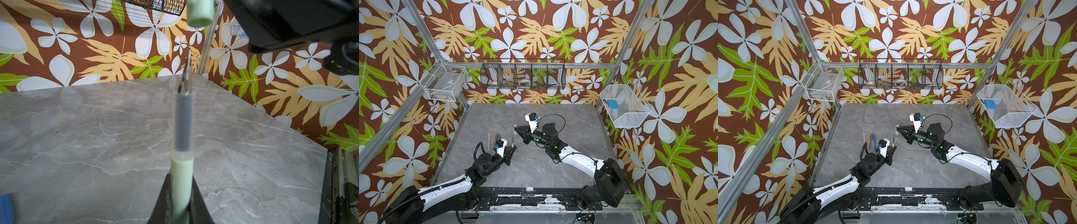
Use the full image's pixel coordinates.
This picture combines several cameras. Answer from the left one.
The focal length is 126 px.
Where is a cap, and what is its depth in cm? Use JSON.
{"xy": [200, 13], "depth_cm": 5.7}
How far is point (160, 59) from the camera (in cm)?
65.1
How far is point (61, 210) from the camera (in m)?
0.20
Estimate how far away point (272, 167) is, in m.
0.35
